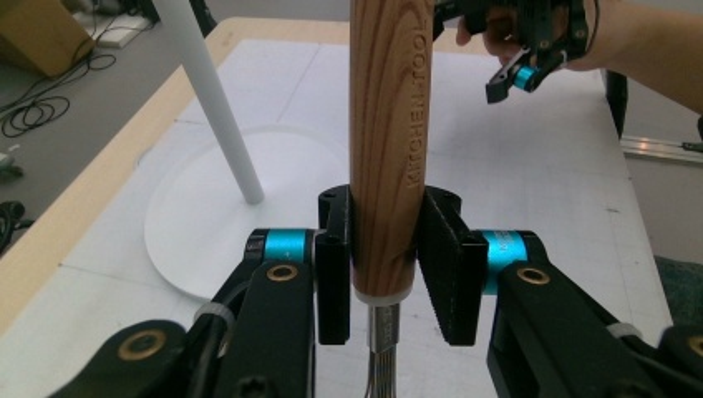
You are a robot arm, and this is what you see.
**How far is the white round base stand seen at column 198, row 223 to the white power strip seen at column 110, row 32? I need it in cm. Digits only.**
206.3

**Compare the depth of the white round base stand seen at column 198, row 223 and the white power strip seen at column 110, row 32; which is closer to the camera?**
white round base stand

